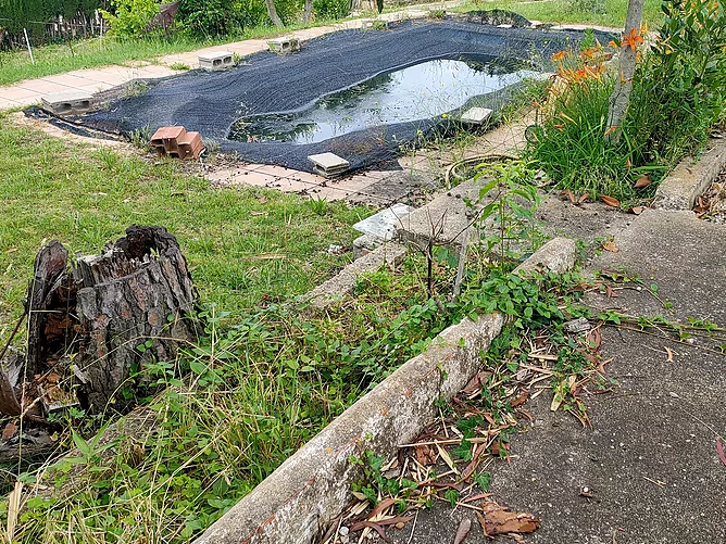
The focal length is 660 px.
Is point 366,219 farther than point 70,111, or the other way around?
point 70,111

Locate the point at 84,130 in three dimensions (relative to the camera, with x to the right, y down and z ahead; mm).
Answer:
(-2600, -1329, 6356)

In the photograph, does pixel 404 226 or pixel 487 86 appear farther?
pixel 487 86

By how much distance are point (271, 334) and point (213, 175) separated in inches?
119

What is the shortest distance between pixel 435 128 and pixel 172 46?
6.01 m

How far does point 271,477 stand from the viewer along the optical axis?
1.70 meters

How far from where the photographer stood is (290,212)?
14.3 ft

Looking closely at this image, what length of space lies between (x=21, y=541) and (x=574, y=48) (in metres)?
8.60

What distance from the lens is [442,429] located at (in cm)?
207

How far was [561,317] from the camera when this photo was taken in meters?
2.51

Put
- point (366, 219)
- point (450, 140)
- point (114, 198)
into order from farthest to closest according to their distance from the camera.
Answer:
point (450, 140), point (114, 198), point (366, 219)

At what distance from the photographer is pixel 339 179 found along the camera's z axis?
5.09m

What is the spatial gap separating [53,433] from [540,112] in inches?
142

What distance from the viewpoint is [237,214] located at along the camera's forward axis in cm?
437

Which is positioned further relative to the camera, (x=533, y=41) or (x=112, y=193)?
(x=533, y=41)

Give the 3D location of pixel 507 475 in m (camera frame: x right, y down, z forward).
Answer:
(0.41, 0.57, 1.89)

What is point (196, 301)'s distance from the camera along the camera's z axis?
102 inches

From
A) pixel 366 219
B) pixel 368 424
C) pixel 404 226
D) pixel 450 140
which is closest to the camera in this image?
pixel 368 424

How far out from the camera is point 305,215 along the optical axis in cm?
433

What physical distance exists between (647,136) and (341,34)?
310 inches

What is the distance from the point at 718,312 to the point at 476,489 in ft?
4.36

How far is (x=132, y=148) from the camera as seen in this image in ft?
19.2

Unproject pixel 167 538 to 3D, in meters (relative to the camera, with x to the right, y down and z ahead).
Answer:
(-0.47, 0.65, 1.70)
